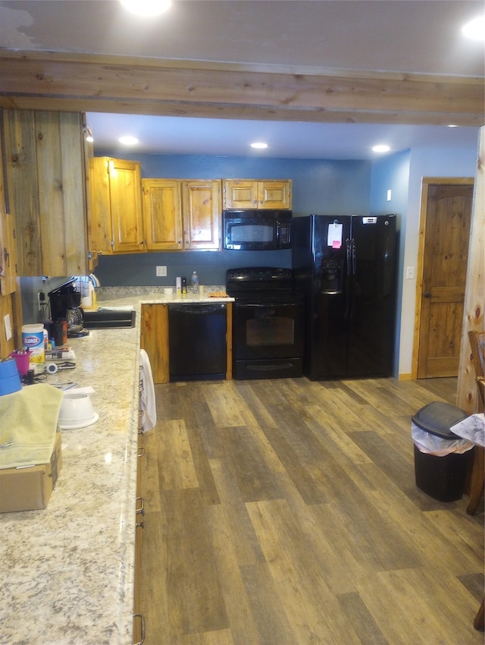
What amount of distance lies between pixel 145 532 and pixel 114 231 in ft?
9.30

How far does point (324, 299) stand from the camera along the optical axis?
4.99 metres

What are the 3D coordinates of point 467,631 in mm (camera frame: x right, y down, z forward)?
(863, 1183, 1927)

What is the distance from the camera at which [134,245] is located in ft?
15.8

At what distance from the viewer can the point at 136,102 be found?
8.00 ft

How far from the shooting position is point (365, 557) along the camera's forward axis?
7.76 ft

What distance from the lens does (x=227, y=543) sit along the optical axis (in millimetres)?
2467

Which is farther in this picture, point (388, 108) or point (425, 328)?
point (425, 328)

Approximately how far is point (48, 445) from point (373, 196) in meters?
5.06

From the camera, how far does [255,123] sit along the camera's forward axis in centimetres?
351

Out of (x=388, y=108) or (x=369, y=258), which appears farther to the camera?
(x=369, y=258)

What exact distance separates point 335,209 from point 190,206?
1664 millimetres

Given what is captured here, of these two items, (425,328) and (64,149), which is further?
(425,328)

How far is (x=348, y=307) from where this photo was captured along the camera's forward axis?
5.03 m

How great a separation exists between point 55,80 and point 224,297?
297 cm

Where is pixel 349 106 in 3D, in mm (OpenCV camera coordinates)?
(542, -1089, 2541)

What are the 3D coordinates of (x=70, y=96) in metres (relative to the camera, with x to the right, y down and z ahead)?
(-0.81, -1.06, 2.37)

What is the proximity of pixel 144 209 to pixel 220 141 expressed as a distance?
1107 millimetres

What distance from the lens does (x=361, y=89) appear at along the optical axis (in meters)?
2.52

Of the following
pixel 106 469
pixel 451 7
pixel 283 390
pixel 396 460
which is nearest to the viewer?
pixel 106 469

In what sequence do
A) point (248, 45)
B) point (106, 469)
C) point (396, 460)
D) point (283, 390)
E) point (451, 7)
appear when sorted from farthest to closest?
point (283, 390) → point (396, 460) → point (248, 45) → point (451, 7) → point (106, 469)

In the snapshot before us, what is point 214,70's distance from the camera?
2.38 metres

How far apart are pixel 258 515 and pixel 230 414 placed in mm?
1512
